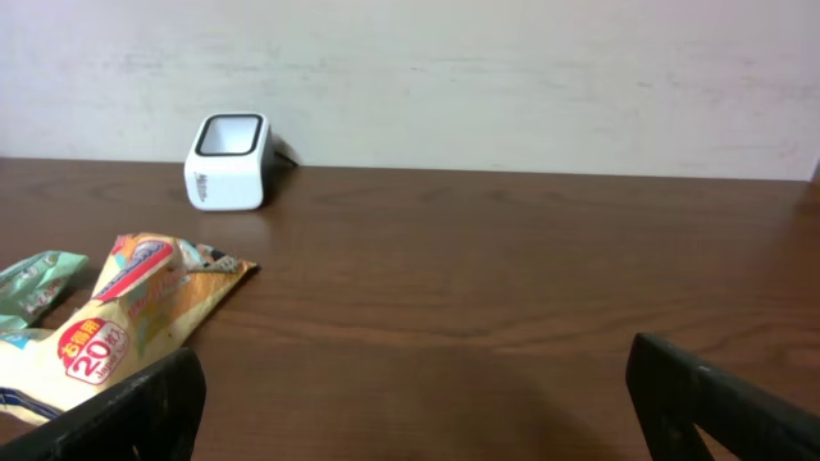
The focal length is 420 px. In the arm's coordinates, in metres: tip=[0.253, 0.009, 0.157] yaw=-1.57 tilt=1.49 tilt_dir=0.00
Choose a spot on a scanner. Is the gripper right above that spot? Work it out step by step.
Scanner: pixel (229, 161)
Spot straight below the gripper: below the image
Offset right in the image ≈ -0.203 m
Offset up in the image ≈ 0.376 m
Image right, in the arm's axes = (cos(yaw), sin(yaw)) = (cos(-1.57), sin(-1.57)) = (0.001, -1.000)
Image up, in the arm's axes = (-sin(yaw), cos(yaw)) = (1.000, 0.001)
Move = offset right × image right + offset up × image up = -0.203 × (0.001, -1.000) + 0.376 × (1.000, 0.001) = (0.376, 0.203) m
New position = tip + move = (0.253, 0.009) + (0.376, 0.203) = (0.629, 0.212) m
Length of the move = √(0.376² + 0.203²) = 0.427 m
Lined up (within 0.02 m)? 0.427 ≥ 0.02, so no
